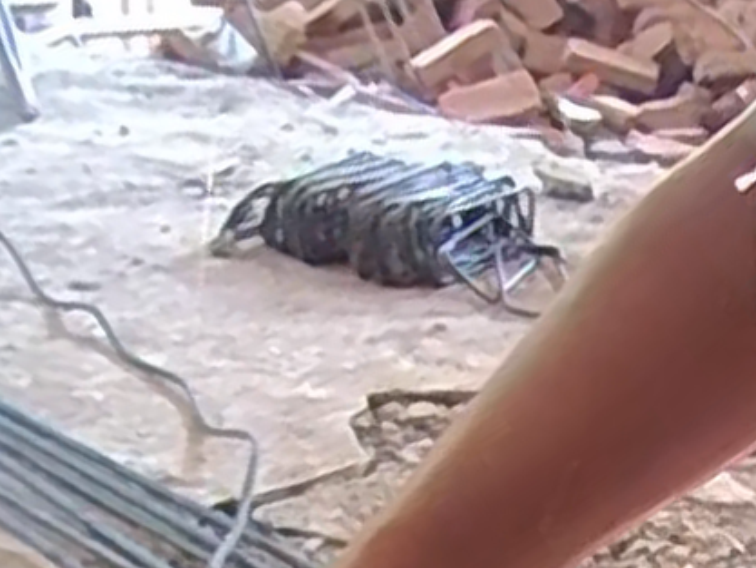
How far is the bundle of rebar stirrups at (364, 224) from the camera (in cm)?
150.2
